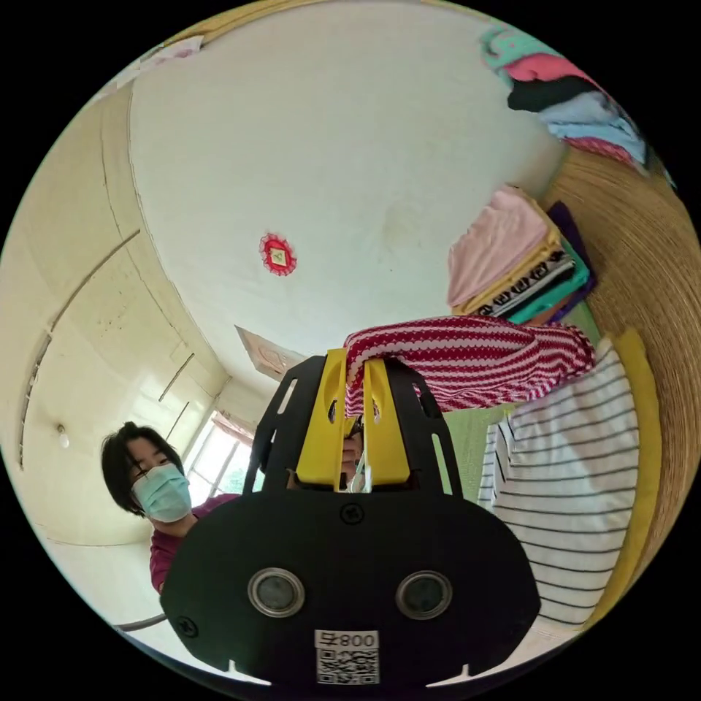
From where the picture was taken, the surface at <300, 217> is about 0.92m away.
The camera is separated from the surface at <201, 439> by 2.92m.
Looking at the surface at <306, 321> and the surface at <265, 394>, what sits nearer the lens is the surface at <306, 321>.
In this photo, of the surface at <400, 345> and the surface at <223, 452>, the more distant one is the surface at <223, 452>.
Measured from the camera, the surface at <348, 326> is 1.48m away.
The distance from the surface at <265, 394> to the surface at <400, 345> is 3.63m.
